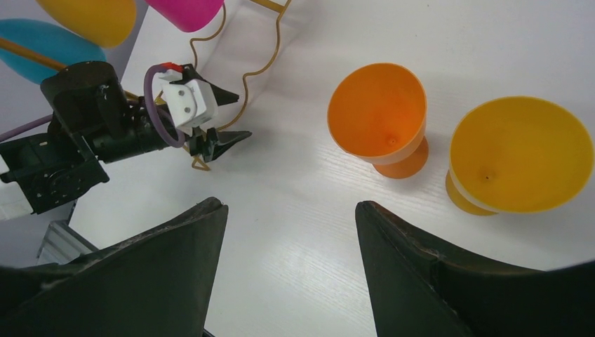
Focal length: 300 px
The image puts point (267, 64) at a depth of 50.8 cm.
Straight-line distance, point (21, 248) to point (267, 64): 67.3 cm.
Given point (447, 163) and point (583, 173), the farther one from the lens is point (447, 163).
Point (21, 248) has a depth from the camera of 65.7 cm.
